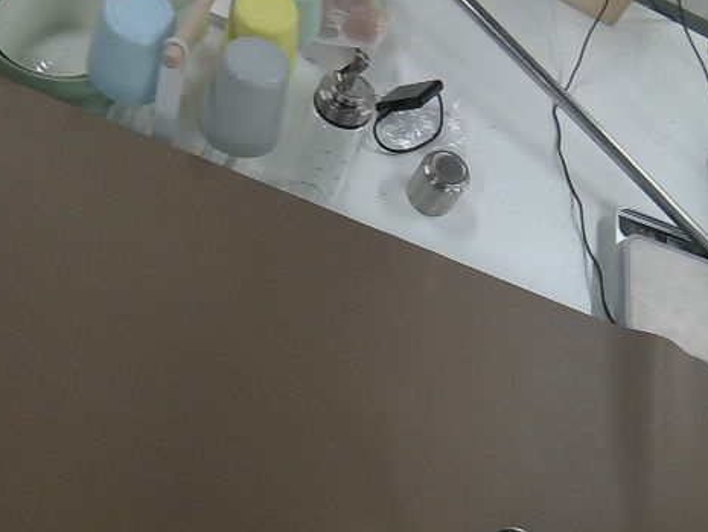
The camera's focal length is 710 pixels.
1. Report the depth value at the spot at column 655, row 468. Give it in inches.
23.5 in
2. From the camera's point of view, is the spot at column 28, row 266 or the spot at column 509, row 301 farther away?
The spot at column 509, row 301
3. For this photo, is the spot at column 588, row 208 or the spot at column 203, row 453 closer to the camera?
The spot at column 203, row 453
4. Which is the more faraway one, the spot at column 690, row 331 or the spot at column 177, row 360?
The spot at column 690, row 331
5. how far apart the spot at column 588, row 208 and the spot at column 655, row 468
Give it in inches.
14.9 in
